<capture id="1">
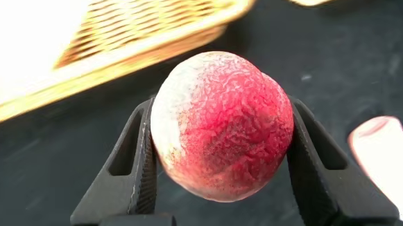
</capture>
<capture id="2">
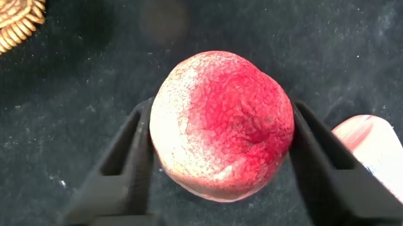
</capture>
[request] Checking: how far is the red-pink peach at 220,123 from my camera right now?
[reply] Approx. 7.9 centimeters
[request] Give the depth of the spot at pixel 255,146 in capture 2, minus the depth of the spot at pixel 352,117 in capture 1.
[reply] -18.1 centimeters
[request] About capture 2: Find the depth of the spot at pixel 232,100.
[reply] Approx. 8.0 centimeters
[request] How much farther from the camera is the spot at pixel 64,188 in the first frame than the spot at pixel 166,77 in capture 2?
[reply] 6.5 centimeters
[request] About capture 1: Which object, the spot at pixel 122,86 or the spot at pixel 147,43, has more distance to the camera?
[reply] The spot at pixel 122,86
